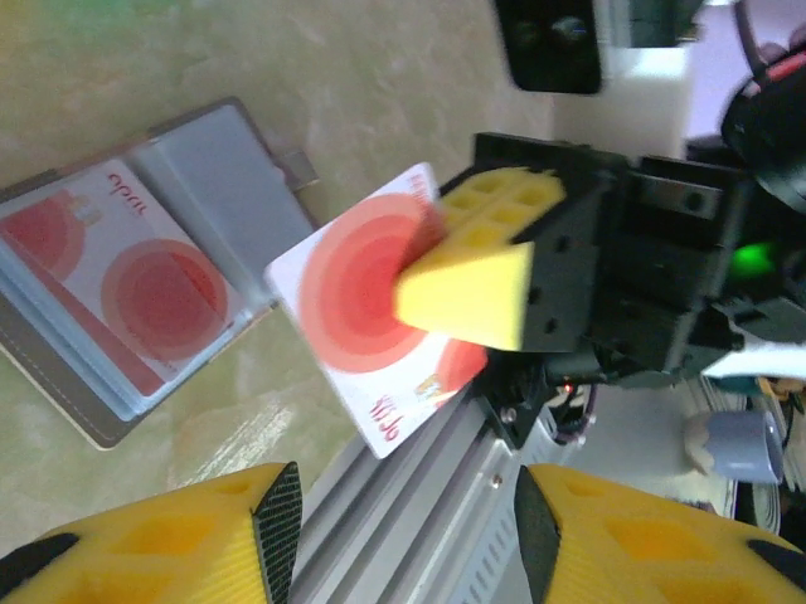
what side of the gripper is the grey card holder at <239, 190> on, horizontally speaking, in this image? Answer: left
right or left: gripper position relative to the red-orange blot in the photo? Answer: right
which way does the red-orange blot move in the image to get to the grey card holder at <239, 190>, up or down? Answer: up
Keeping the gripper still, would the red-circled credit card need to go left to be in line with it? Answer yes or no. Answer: no
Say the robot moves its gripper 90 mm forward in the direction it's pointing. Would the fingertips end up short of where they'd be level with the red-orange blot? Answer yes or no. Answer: no
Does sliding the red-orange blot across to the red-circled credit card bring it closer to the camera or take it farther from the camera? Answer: farther
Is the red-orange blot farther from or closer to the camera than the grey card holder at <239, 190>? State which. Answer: closer
